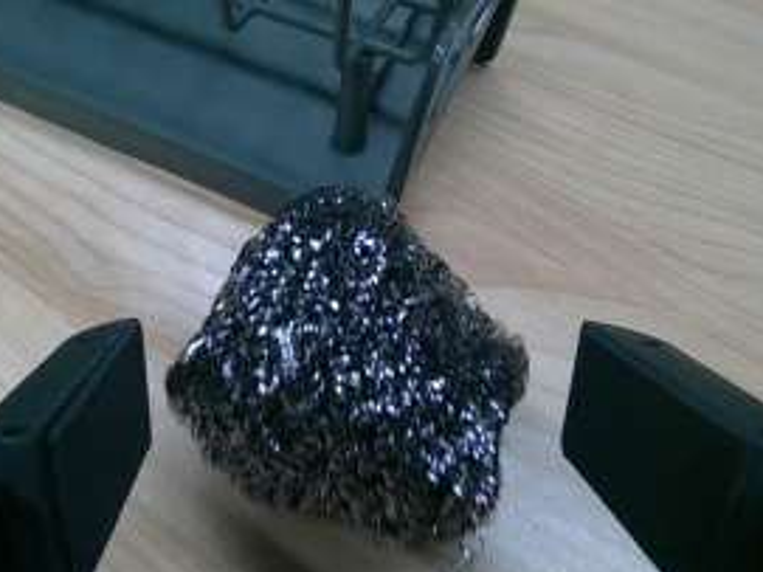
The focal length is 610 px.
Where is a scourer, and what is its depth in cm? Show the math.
Location: (344, 378)
Endpoints: (235, 265), (486, 516)
Size in the image = √((486 − 235)² + (516 − 265)²) = 355 px
Real size ≈ 5.7 cm
Depth = focal length × real size / size in the image = 610 × 5.7 / 355 = 9.8 cm
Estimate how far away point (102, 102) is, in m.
0.17
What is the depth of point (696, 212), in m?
0.17
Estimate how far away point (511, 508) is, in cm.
13.1
